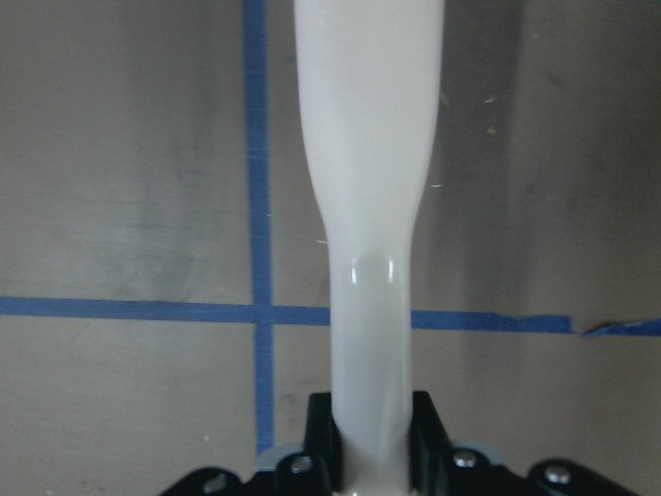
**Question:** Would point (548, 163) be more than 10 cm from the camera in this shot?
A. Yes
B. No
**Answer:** A.

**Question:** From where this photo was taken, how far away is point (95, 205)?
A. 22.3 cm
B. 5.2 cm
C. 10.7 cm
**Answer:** A.

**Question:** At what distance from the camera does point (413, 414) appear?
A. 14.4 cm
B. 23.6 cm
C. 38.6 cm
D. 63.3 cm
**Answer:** A.

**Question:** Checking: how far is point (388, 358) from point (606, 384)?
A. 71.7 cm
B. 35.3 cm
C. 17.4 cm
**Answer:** C.

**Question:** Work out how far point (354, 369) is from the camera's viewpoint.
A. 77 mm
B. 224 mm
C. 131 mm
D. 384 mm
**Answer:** C.

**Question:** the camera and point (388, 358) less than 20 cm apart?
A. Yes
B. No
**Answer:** A.

